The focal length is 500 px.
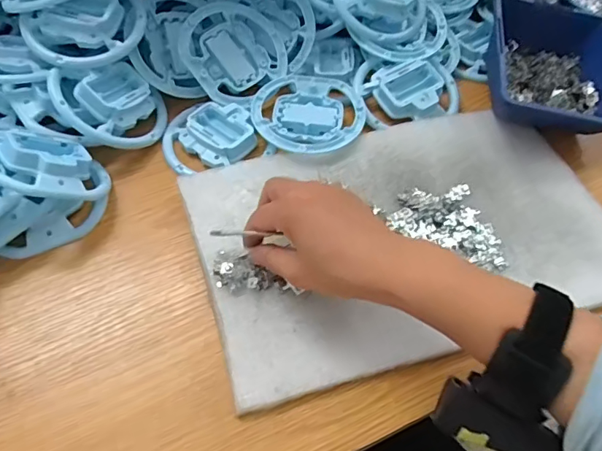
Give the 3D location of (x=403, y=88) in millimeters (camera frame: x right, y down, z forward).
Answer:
(98, -131, 477)

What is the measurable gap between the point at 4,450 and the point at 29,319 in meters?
0.088

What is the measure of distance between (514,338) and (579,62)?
1.179ft

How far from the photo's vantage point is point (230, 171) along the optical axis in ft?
1.427

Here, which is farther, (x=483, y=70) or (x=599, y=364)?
(x=483, y=70)

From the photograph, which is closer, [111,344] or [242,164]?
[111,344]

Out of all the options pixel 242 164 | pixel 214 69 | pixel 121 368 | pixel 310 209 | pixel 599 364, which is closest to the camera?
pixel 599 364

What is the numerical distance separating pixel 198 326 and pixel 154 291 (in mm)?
46

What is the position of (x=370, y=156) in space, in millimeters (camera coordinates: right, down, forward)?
(62, -62, 450)

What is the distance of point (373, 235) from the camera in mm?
307

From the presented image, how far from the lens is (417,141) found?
459 millimetres

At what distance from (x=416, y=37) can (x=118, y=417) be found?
0.440 metres

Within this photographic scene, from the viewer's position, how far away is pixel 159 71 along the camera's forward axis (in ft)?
1.568

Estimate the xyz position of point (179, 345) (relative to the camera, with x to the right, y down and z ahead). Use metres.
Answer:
(-0.087, 0.085, 0.358)

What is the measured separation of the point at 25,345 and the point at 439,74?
429 millimetres

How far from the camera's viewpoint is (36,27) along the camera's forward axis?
42.3 cm

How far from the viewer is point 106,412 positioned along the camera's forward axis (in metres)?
0.330

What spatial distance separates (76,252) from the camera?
1.308 ft

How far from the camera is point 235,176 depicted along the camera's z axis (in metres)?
0.433

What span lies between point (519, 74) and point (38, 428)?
0.499 meters

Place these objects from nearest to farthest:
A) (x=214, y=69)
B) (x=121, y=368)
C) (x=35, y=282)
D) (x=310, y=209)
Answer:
(x=310, y=209) → (x=121, y=368) → (x=35, y=282) → (x=214, y=69)

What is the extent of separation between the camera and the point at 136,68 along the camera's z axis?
0.457 m

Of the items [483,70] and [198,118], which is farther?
[483,70]
